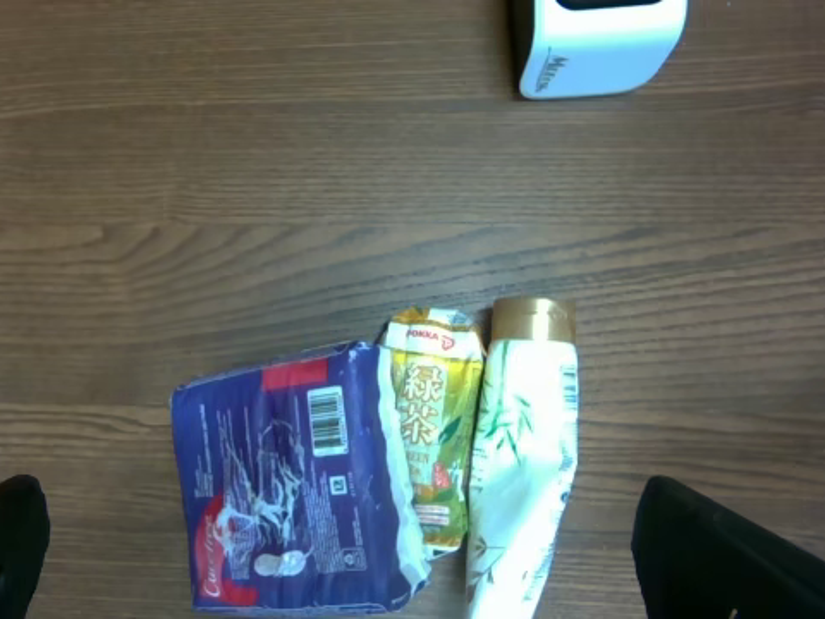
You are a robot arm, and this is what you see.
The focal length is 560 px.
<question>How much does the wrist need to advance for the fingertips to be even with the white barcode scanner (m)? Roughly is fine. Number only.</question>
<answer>0.30</answer>
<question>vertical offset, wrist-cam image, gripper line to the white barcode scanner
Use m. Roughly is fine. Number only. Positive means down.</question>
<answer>-0.07</answer>
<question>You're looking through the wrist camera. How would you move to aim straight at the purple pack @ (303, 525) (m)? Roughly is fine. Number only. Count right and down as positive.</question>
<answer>[-0.01, +0.14]</answer>
